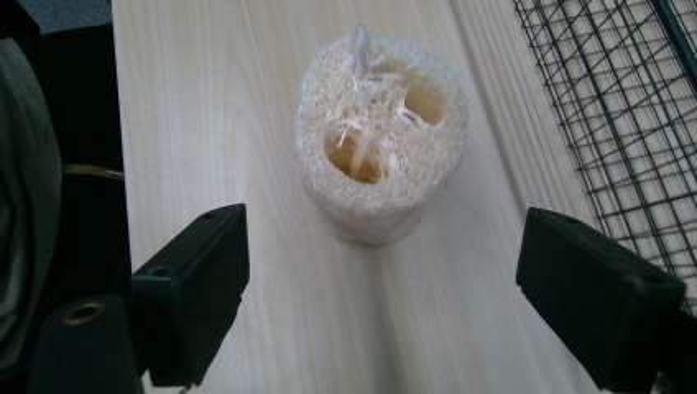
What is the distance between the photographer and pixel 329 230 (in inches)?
7.51

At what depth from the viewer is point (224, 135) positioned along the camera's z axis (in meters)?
0.205

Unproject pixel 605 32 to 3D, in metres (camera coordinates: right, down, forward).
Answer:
(0.157, -0.100, 0.215)

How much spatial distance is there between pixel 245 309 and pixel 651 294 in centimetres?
16.6

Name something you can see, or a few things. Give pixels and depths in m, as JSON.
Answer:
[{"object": "basket", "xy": [623, 105], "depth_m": 0.203}, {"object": "loofah", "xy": [378, 143], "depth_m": 0.119}]

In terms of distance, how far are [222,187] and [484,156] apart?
14.6 centimetres

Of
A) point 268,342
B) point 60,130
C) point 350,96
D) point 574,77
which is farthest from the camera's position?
point 60,130

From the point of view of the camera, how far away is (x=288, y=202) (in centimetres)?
19.5

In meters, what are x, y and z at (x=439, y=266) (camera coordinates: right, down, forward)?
(0.048, 0.036, 0.185)

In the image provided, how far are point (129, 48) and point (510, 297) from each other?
0.265m

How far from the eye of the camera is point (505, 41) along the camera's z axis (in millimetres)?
215

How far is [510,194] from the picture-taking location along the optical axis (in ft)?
0.634

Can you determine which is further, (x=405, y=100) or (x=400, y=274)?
(x=400, y=274)

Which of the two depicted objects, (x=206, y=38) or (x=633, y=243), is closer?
(x=633, y=243)

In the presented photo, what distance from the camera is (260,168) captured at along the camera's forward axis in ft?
0.656

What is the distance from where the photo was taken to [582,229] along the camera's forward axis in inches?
3.16

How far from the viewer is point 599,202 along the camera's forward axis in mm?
191

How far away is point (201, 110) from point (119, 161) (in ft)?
0.499
